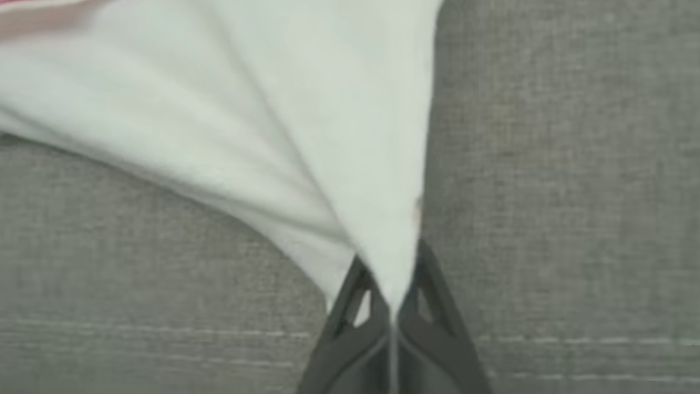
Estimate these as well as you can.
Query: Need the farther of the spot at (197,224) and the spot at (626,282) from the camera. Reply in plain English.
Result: Of the spot at (197,224) and the spot at (626,282), the camera is farther from the spot at (197,224).
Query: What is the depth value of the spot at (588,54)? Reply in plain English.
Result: The spot at (588,54) appears at a camera distance of 10.9 centimetres.
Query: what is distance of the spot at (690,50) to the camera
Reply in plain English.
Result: The camera is separated from the spot at (690,50) by 10.1 centimetres.
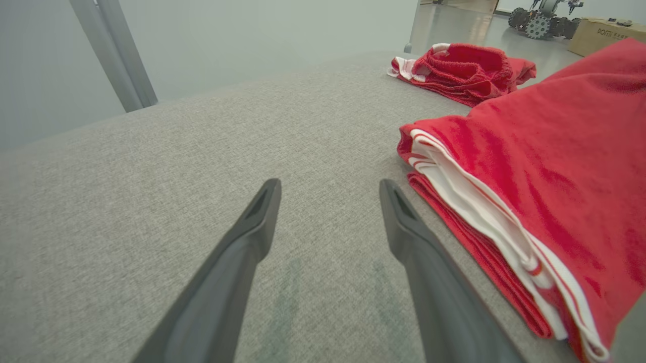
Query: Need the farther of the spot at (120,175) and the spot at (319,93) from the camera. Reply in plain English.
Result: Of the spot at (120,175) and the spot at (319,93), the camera is farther from the spot at (319,93).
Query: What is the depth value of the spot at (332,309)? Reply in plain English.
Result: The spot at (332,309) appears at a camera distance of 11.4 centimetres.
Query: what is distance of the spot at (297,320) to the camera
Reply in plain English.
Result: The camera is separated from the spot at (297,320) by 10.9 centimetres.
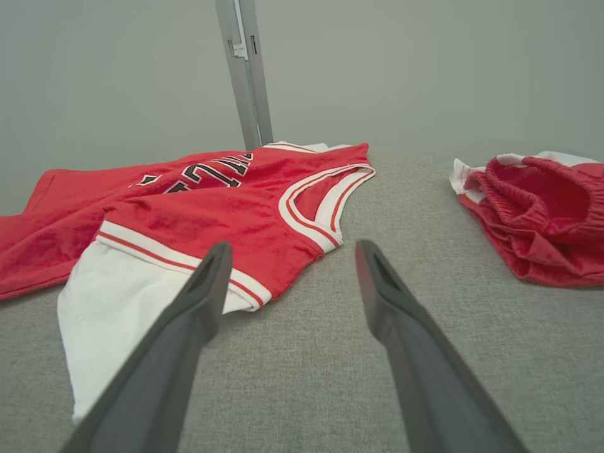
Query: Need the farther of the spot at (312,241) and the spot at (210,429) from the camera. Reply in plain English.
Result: Of the spot at (312,241) and the spot at (210,429), the camera is farther from the spot at (312,241).
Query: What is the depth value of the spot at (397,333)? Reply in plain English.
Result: The spot at (397,333) appears at a camera distance of 7.8 centimetres.
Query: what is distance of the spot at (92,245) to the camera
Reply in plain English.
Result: The camera is separated from the spot at (92,245) by 24.5 centimetres.
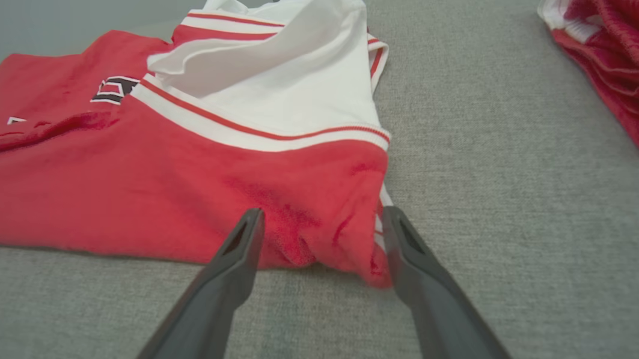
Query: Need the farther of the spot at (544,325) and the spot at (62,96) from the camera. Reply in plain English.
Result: Of the spot at (544,325) and the spot at (62,96), the camera is farther from the spot at (62,96).
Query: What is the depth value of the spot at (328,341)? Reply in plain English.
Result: The spot at (328,341) appears at a camera distance of 10.2 centimetres.
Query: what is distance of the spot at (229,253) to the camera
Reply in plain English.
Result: The camera is separated from the spot at (229,253) by 8.4 centimetres.
